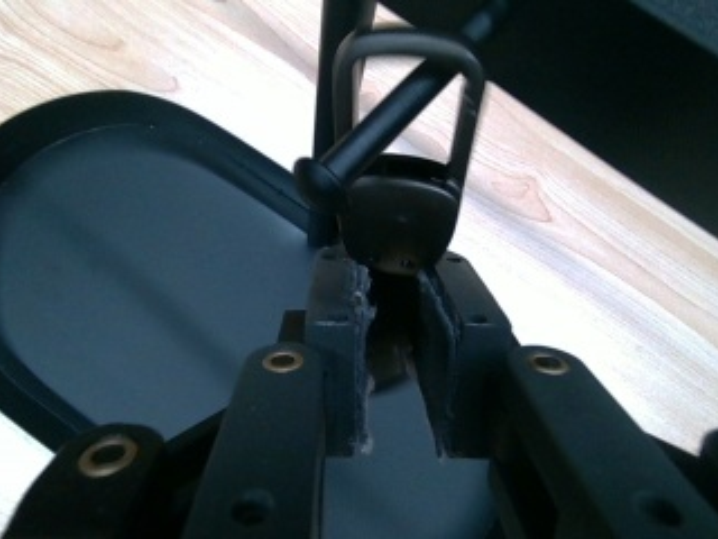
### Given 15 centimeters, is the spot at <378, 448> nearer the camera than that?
nope

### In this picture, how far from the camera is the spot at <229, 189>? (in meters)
I'd say 0.253 meters.

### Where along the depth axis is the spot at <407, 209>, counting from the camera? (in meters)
0.083 meters or so.

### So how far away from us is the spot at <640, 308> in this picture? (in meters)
Close to 0.269 meters.

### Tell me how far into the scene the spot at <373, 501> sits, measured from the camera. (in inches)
Its depth is about 8.9 inches.

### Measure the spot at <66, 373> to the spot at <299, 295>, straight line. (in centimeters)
Just about 11.5 centimeters.

